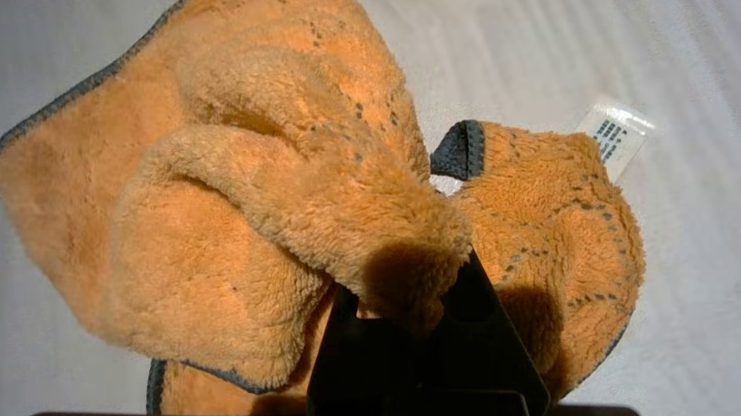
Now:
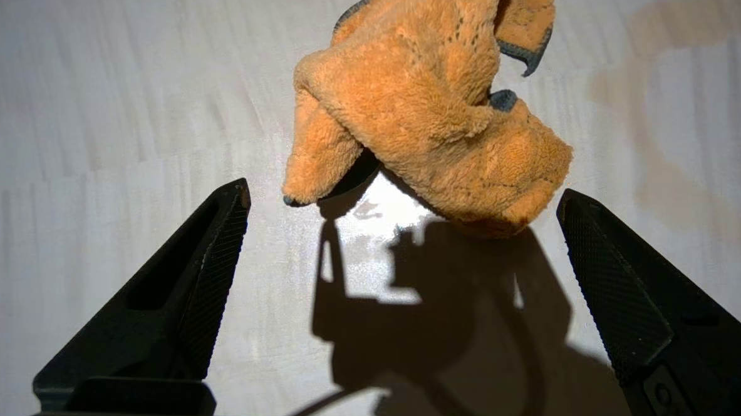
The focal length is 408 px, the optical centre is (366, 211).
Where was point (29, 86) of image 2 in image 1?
[61, 42]
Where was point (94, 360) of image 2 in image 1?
on the gripper
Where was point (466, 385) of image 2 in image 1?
out of view
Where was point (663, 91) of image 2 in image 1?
out of view
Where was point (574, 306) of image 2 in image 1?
out of view
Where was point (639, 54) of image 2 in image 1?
out of view
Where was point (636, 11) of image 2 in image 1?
out of view
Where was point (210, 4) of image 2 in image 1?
out of view
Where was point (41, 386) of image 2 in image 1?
on the gripper
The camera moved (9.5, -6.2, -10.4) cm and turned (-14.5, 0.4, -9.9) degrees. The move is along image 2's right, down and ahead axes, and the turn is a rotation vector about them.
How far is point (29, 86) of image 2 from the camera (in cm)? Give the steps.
Match in image 1: (61, 42)
Lens distortion: small
With the camera's turn undone = (61, 42) rotated by (14.5, -0.4, 9.9) degrees = (51, -162)
Disparity in y = -162 - 86 = -248 px
Pixels from centre = -162 - 211 = -373 px
Depth = (focal length * move down - pixels from centre * move ahead) / disparity = (408 * (-6.2) - (-373) * (-10.4)) / (-248) = (-2529.6 - 3879.2) / (-248) = -6408.8 / (-248) = 25.8 cm
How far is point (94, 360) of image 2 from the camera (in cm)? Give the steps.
Match in image 1: it moves with the camera, so can't triangulate
Depth by eye ≈ 6.6 cm
